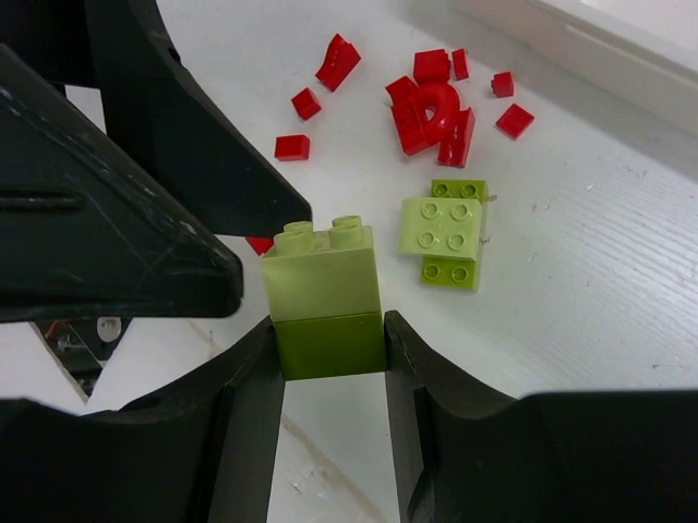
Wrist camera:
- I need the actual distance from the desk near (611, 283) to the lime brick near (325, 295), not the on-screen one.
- about 18.3 centimeters
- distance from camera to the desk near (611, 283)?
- about 23.0 centimeters
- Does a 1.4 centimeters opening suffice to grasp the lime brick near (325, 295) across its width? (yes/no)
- no
